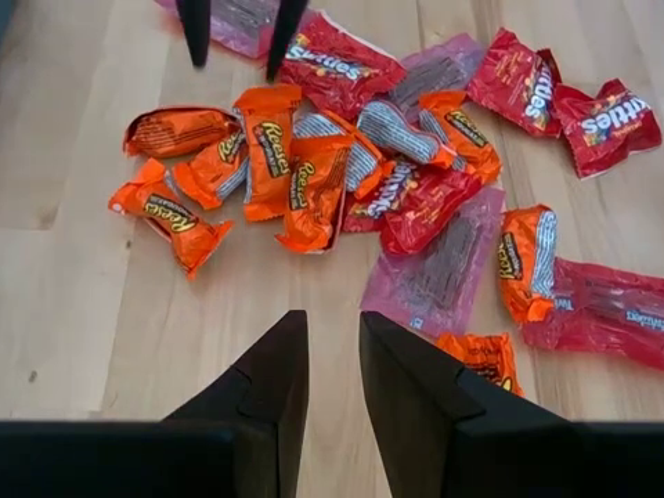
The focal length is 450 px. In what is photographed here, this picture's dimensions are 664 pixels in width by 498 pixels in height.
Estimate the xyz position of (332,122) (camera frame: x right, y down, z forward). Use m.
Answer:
(0.000, -0.081, 0.288)

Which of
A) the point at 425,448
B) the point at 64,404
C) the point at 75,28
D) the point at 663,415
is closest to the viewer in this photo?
the point at 425,448

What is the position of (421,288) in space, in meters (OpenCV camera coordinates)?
(0.052, 0.023, 0.269)

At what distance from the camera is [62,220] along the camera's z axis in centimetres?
25.2

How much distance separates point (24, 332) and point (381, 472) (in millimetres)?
201

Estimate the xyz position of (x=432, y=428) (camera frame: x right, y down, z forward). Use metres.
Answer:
(0.014, 0.026, 0.065)

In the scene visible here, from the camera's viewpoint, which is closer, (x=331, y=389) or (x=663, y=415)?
(x=331, y=389)

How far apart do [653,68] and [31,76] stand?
471 mm

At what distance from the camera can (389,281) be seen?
0.27 meters

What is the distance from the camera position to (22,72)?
0.943 ft

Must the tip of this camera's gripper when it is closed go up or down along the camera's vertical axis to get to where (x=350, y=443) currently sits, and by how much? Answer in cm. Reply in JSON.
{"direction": "down", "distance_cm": 8.0}

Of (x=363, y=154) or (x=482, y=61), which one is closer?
(x=363, y=154)

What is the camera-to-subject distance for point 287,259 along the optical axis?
0.27 metres

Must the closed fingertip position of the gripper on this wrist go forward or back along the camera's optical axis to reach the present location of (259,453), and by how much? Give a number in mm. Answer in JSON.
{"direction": "back", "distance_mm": 66}

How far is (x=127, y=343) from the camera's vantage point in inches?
9.12

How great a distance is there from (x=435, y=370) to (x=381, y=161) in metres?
0.22

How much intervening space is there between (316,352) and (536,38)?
312mm

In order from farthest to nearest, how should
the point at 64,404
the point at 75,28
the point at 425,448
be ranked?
the point at 75,28, the point at 64,404, the point at 425,448

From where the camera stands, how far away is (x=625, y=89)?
1.086 ft

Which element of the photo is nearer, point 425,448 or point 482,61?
point 425,448

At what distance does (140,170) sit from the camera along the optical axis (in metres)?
0.25

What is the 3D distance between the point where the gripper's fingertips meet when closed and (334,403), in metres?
0.14

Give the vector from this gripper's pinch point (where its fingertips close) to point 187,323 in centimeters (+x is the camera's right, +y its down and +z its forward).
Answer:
(-8.2, 2.1, 13.2)

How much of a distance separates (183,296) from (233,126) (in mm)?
108

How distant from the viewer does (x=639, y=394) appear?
266 millimetres

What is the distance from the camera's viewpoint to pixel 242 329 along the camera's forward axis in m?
0.24

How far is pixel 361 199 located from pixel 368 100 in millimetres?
76
